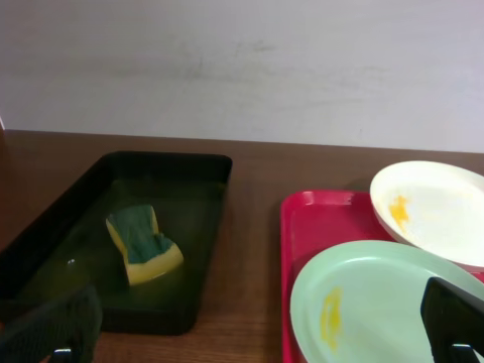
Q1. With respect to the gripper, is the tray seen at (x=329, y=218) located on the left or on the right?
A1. right

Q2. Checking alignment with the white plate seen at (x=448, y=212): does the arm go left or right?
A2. right

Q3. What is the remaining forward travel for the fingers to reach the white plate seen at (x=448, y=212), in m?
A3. ~0.287 metres

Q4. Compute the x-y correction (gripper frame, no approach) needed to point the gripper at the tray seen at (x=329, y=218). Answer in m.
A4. right: 0.083 metres; down: 0.153 metres

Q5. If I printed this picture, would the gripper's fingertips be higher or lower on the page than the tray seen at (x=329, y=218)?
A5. lower

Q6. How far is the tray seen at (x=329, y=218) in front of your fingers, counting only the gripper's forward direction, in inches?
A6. ~11.2 inches

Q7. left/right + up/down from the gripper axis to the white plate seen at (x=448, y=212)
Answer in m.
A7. right: 0.236 metres; down: 0.145 metres

